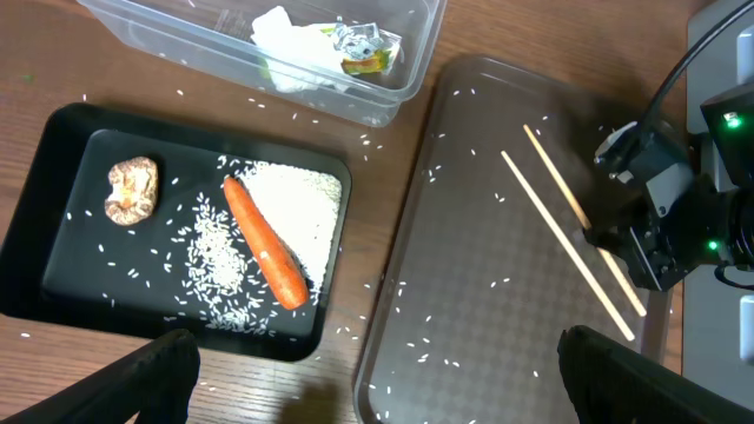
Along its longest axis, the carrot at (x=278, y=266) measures 5.5 inches.
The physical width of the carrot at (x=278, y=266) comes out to 1.0 inches.
